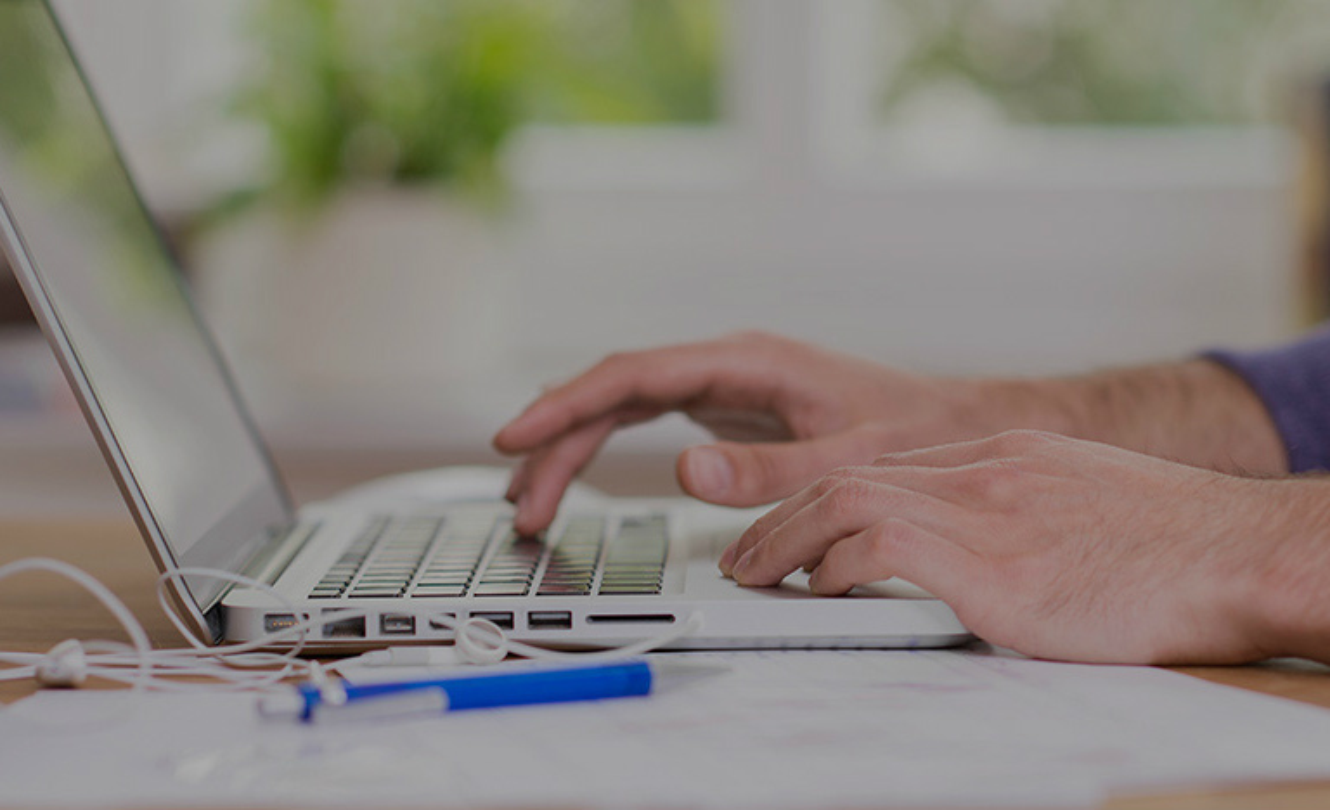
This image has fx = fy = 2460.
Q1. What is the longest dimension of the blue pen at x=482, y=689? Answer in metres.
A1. About 0.127 metres

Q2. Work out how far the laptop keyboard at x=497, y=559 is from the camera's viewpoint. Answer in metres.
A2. About 0.828 metres

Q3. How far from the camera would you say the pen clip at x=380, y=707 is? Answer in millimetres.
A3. About 671 millimetres

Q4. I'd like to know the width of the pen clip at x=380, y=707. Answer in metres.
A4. About 0.007 metres

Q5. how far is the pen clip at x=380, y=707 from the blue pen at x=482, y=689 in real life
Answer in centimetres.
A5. About 2.9 centimetres

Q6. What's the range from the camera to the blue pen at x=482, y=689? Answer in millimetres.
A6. About 682 millimetres

